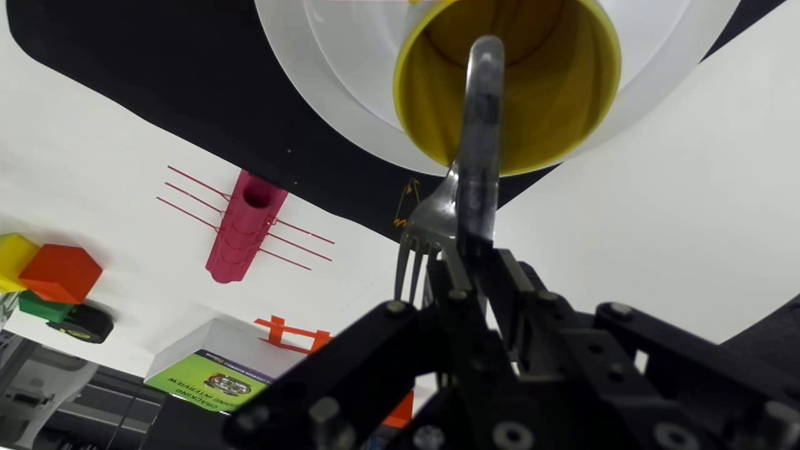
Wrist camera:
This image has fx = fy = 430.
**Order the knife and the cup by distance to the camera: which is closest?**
the knife

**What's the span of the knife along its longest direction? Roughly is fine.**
3 in

